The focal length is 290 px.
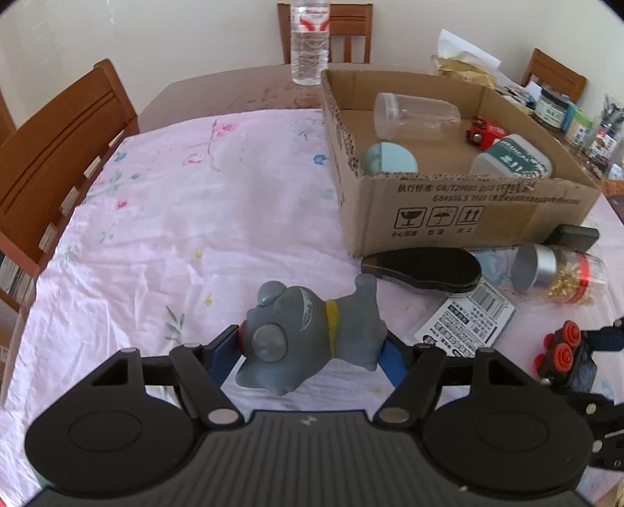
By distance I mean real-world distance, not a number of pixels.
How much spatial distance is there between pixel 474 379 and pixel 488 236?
169mm

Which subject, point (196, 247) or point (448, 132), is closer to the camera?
point (196, 247)

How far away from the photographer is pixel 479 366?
0.077 m

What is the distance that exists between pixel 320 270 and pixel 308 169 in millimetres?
123

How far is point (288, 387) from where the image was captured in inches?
4.97

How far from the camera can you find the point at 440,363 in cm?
8.2

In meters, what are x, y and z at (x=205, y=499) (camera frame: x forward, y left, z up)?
(0.034, 0.017, -0.040)

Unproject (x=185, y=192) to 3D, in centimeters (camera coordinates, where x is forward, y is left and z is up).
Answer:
(26.4, 12.2, 6.9)

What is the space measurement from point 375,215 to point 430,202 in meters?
0.037

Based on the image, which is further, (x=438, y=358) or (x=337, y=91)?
(x=337, y=91)

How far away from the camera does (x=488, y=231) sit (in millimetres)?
196

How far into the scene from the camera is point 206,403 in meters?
0.064

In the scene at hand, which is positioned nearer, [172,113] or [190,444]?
[190,444]

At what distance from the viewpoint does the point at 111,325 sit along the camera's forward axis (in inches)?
6.97

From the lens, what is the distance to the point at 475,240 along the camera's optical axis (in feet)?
0.669

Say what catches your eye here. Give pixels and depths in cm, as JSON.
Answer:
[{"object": "cardboard box", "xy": [467, 206], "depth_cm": 17.3}, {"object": "grey toy dog", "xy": [308, 331], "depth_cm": 12.3}]

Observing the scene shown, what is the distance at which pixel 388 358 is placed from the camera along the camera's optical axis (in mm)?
118

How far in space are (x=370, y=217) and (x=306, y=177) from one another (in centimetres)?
11.7
